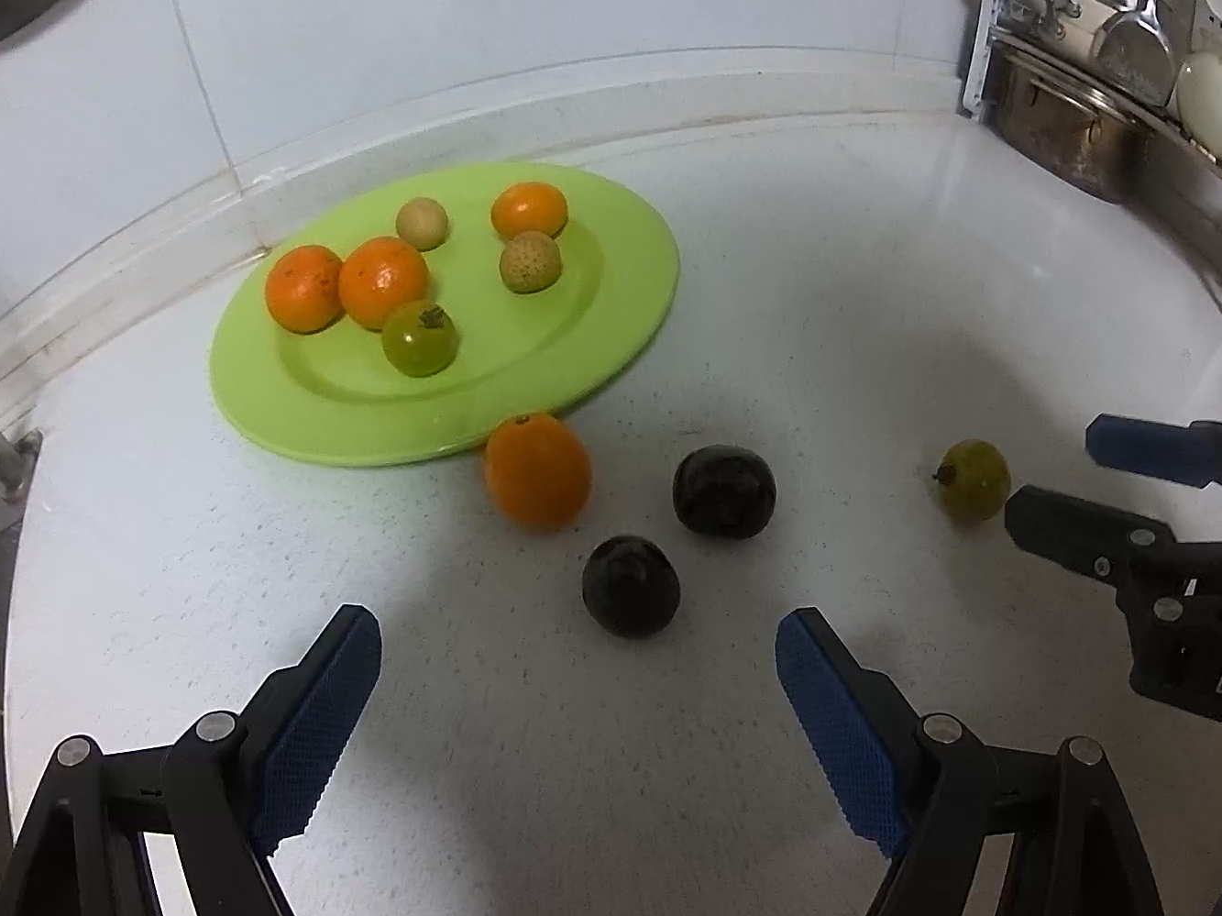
(1) To push the dark round fruit at (631,584) closer to the small tan fruit at (423,222), which way in the camera image should the gripper shove it, right or left?
A) right
B) left
Solution: B) left
(2) When swapping the dark round fruit at (631,584) and the small tan fruit at (423,222), which object travels toward the right of the frame: the dark round fruit at (631,584) or the small tan fruit at (423,222)?
A) the small tan fruit
B) the dark round fruit
Solution: A) the small tan fruit
